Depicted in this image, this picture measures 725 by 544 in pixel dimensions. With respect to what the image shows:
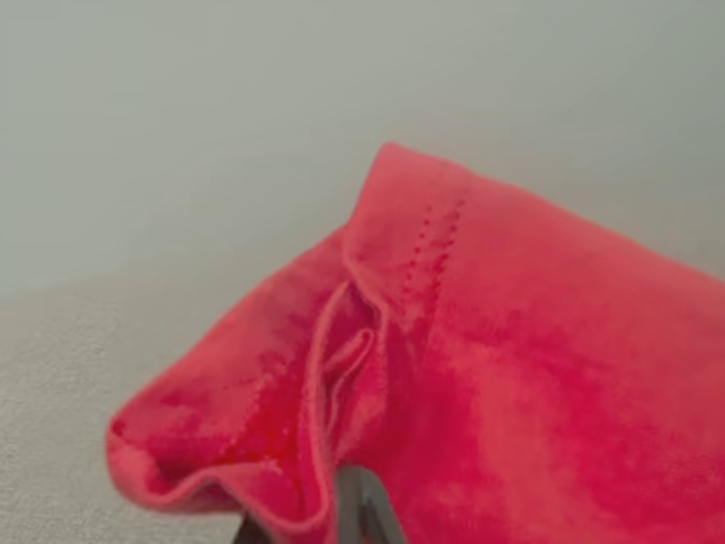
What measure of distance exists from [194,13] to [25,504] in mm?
498

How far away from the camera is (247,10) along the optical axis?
668 mm

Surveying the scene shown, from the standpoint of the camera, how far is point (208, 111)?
73.7cm

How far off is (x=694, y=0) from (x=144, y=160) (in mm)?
501

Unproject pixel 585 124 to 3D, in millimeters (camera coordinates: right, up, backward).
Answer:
(166, 108, -626)

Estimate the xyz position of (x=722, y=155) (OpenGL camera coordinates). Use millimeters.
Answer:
(260, 81, -603)

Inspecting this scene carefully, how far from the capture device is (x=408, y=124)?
67.4 cm

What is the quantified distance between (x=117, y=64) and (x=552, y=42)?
388 mm

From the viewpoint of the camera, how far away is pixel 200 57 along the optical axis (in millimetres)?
709

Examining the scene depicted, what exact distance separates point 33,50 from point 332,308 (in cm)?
73.5

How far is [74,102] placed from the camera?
78.5 centimetres

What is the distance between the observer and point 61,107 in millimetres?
796

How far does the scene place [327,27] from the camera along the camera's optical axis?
2.141 feet

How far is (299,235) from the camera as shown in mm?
765

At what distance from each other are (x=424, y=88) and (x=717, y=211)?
0.376 m

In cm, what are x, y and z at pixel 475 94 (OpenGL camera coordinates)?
(8.6, 13.3, -64.1)

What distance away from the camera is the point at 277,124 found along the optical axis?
0.719 meters
